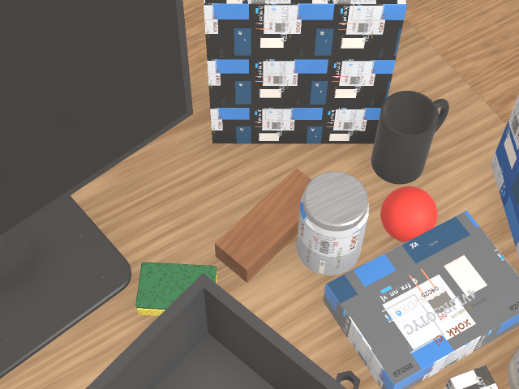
Question: Where along the depth axis is the jar at (332, 223), counting from the camera, in metres?
Answer: 0.958

Question: Range to the block at (263, 228), in metres?
Answer: 1.052

Question: For this photo, is the mug at (401, 149) or point (429, 23) closer to the camera?
Answer: mug at (401, 149)

Question: depth from camera for point (70, 326)
Measure in metres.
Answer: 1.015

Question: what depth is the ball at (408, 213) at
Measure in metres.
Answer: 1.030

